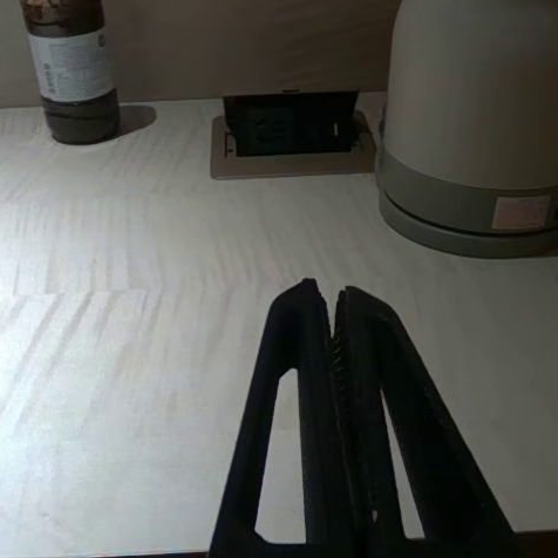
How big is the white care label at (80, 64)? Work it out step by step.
Physical size ≈ 6.0 cm
Edge pixels: (36, 71), (109, 60)
Size in the image = √((109 - 36)² + (71 - 60)²) = 74 px
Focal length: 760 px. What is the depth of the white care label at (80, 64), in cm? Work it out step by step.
Depth = focal length × physical size / size in the image = 760 × 6.0 / 74 = 61.6 cm
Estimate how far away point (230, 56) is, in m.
0.71
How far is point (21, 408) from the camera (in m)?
0.39
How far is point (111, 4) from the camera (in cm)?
67.4
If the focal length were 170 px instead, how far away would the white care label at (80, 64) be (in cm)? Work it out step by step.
Depth = focal length × physical size / size in the image = 170 × 6.0 / 74 = 13.8 cm
